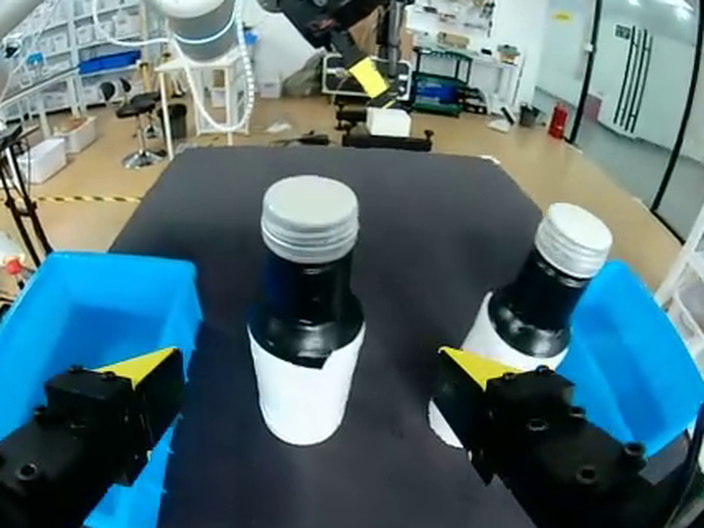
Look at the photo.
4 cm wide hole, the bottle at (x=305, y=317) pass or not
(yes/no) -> no
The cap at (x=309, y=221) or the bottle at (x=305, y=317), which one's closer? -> the cap
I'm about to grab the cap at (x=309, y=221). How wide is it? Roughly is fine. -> 4 cm
